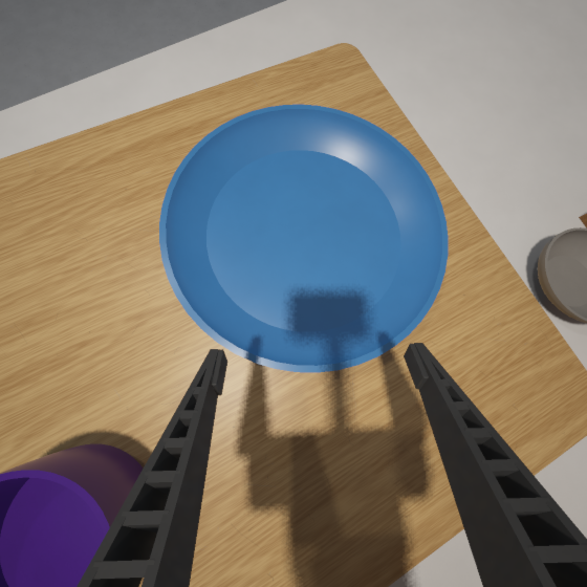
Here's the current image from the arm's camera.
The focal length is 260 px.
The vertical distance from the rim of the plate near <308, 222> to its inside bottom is 2 centimeters.
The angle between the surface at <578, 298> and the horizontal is 0°.
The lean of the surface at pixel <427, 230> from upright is 50°.
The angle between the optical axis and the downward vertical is 13°.
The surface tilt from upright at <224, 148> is 51°.
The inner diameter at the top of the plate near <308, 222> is 21 centimeters.
